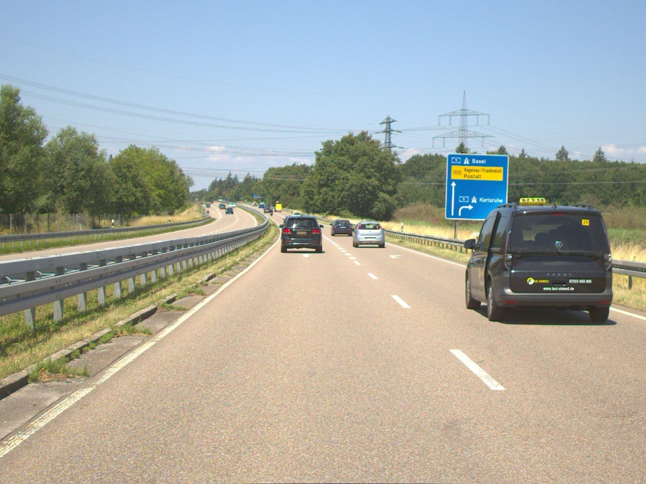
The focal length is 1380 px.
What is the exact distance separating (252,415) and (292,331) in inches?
306

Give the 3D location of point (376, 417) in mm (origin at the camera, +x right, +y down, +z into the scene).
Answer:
(404, 1317, 10465)

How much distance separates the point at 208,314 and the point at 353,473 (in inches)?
508

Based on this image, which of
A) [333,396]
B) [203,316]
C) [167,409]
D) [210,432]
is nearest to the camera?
[210,432]

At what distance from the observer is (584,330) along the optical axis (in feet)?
62.1

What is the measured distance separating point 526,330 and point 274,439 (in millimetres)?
9921

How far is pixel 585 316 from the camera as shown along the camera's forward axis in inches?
858

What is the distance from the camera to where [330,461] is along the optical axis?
8.66 metres

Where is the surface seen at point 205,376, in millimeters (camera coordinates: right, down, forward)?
(-1106, 1268, 13078)

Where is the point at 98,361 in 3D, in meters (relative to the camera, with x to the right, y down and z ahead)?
(-2.20, 1.16, 13.55)

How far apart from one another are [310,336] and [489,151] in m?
57.9

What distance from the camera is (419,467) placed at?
848cm

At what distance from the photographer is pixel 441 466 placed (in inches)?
336

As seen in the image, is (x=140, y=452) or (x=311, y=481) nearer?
(x=311, y=481)

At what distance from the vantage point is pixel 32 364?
13.0 m

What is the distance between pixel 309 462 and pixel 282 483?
639mm

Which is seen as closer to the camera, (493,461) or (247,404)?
(493,461)

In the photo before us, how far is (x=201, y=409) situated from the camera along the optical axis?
1092 cm

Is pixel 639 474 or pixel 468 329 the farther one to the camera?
pixel 468 329

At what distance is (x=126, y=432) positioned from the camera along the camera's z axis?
972 centimetres

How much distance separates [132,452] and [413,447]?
6.14 ft

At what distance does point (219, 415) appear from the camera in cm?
1052

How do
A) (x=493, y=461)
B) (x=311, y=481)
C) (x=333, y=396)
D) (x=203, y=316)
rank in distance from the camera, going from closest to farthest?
(x=311, y=481) < (x=493, y=461) < (x=333, y=396) < (x=203, y=316)
